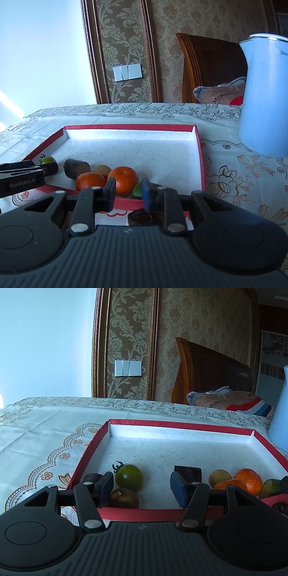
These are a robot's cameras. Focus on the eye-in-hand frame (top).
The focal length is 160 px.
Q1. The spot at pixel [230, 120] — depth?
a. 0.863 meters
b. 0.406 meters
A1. b

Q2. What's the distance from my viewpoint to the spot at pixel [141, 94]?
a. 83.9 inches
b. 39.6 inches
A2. b

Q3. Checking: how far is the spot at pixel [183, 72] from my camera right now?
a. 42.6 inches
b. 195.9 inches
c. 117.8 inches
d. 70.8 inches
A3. a

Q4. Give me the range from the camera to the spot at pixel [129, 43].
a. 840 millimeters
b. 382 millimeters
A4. a

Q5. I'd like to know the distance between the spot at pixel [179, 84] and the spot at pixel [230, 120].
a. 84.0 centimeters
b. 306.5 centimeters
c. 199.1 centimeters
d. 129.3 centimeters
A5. a

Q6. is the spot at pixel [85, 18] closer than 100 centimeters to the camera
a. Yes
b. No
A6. a

